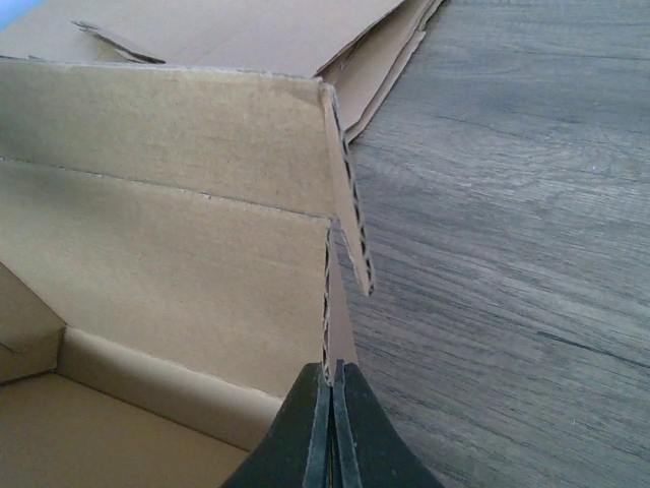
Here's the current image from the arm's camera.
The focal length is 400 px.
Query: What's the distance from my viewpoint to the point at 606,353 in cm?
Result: roughly 18.3 centimeters
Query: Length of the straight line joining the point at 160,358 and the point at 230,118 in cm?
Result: roughly 17.6 centimeters
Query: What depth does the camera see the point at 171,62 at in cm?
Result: roughly 39.7 centimeters
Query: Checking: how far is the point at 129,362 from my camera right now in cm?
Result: roughly 21.7 centimeters
